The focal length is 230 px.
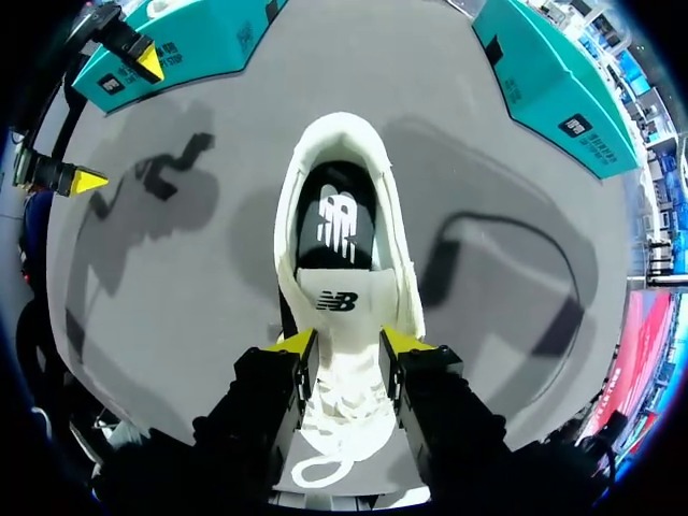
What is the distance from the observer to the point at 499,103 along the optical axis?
0.243 meters

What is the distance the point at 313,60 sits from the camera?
0.226 m

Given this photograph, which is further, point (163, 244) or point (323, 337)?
point (163, 244)

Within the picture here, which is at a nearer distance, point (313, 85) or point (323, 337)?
point (323, 337)

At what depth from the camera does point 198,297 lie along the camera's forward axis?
20.2cm

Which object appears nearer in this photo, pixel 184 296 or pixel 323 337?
pixel 323 337

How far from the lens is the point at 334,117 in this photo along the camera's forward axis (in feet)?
0.319

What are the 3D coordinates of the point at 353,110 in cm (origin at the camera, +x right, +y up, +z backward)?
(0.5, 15.6, -22.5)

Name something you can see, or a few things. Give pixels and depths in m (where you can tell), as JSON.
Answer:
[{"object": "white tongue", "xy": [344, 304]}, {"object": "black insole", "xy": [339, 220], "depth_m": 0.174}]

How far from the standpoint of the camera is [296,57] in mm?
225

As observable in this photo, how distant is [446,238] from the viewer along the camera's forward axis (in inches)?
8.82

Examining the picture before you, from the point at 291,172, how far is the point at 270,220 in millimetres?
102

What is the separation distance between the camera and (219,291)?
8.07 inches

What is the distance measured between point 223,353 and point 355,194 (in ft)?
0.695

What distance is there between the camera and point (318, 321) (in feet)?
0.375

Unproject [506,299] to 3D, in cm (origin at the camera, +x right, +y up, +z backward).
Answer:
(19.3, -6.3, -22.6)

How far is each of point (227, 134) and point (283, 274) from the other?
199mm

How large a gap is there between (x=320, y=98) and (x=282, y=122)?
5.4 centimetres
